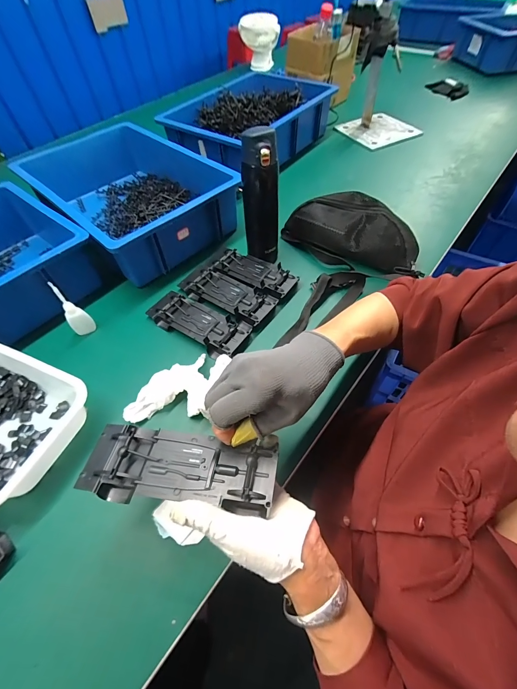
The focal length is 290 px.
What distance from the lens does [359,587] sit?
0.307 meters

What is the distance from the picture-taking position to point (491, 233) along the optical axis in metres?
1.396

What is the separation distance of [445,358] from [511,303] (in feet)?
0.264

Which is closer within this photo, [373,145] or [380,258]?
[380,258]

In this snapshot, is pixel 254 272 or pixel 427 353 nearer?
pixel 427 353

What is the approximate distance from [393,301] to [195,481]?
331 millimetres

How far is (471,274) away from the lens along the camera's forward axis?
32.9cm

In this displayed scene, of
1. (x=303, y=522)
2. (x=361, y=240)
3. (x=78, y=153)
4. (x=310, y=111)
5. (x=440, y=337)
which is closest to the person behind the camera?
(x=303, y=522)

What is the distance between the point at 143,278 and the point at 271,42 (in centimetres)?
133.7

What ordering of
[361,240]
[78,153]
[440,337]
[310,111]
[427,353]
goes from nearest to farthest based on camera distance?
[440,337] → [427,353] → [361,240] → [78,153] → [310,111]

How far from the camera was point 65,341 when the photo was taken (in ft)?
1.743

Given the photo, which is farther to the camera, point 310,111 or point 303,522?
point 310,111

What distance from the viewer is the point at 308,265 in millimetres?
622

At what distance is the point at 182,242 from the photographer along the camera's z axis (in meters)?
0.617

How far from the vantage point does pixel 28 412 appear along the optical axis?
443mm

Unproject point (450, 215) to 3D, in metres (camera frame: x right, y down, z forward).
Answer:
(0.459, -0.302, 0.731)

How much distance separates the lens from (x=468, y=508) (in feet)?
0.685

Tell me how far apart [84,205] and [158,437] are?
0.731 metres

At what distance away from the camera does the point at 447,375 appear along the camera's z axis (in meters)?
0.307

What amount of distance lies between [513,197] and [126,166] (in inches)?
61.28

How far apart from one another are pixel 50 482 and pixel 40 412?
11.0 centimetres

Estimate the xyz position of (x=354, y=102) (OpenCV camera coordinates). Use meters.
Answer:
(0.312, -0.769, 1.023)

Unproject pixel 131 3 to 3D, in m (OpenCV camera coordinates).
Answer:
(-0.780, -2.074, 2.020)
